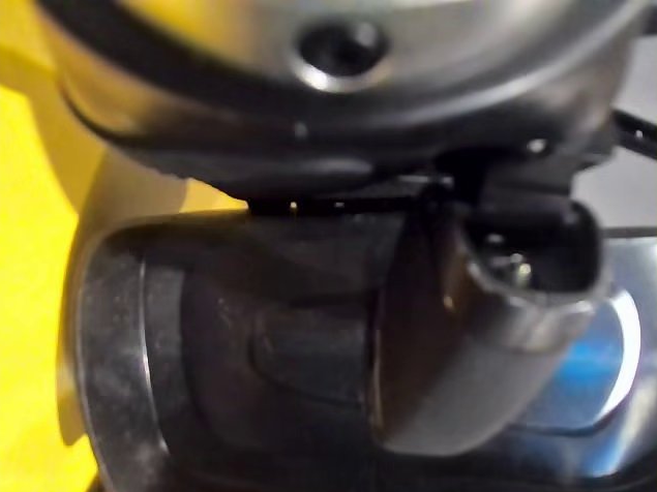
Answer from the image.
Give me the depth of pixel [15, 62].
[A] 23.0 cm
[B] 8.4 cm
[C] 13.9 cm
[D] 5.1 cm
[B] 8.4 cm

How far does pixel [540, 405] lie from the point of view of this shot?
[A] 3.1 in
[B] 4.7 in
[B] 4.7 in

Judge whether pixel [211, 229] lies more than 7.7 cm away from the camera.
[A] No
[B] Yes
[B] Yes

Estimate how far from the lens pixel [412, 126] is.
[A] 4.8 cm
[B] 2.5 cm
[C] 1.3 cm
[A] 4.8 cm

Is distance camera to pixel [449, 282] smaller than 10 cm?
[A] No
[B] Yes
[B] Yes

